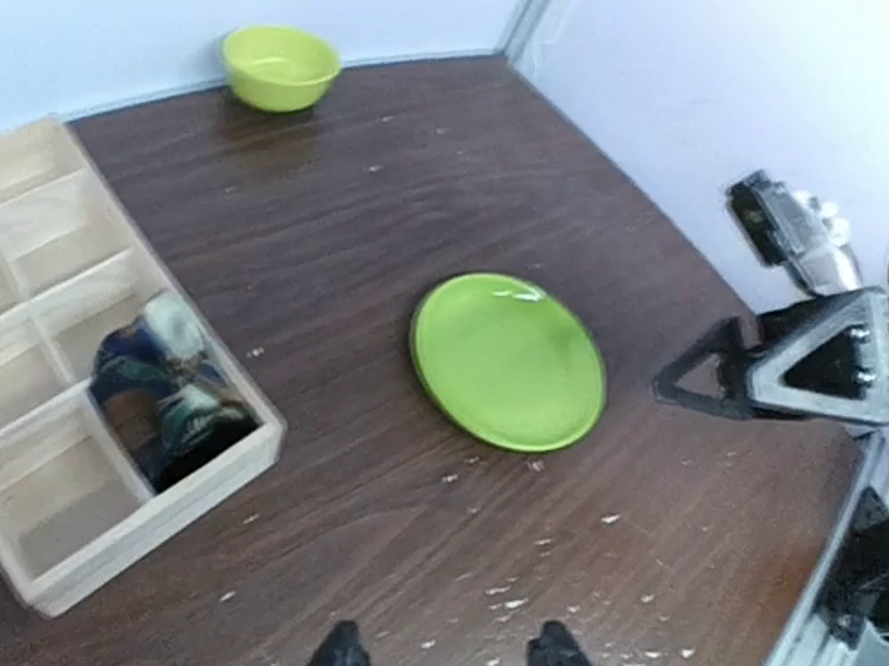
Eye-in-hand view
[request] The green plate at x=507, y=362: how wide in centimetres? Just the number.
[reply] 15.3
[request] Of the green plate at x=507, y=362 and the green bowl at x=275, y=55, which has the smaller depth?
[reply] green plate
